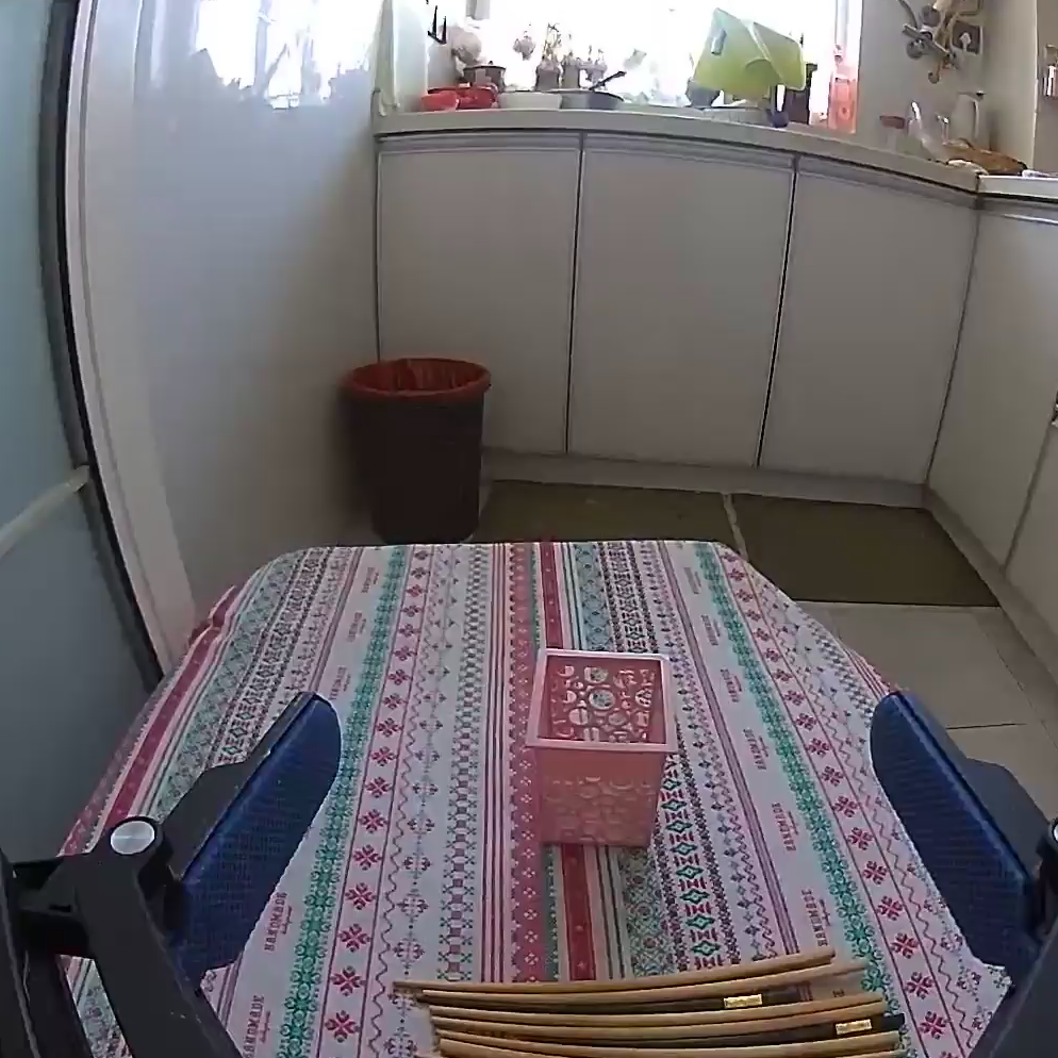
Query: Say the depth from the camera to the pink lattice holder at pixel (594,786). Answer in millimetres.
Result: 334 millimetres
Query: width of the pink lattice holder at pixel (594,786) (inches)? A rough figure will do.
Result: 3 inches
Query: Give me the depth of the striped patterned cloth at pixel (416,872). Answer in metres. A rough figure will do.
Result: 0.34 metres
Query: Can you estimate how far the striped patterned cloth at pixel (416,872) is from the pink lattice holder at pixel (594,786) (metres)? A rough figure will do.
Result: 0.12 metres
